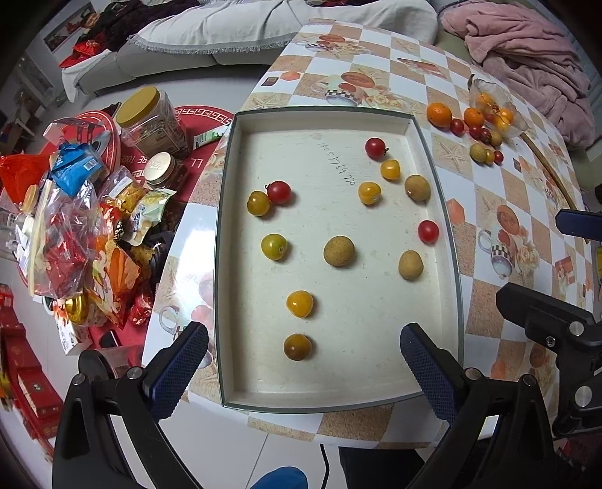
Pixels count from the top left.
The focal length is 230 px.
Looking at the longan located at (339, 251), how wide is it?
2.7 cm

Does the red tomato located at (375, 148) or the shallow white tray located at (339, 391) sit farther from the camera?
the red tomato

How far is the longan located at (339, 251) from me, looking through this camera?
18.9 cm

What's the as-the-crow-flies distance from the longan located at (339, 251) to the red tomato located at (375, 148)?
12.4 cm

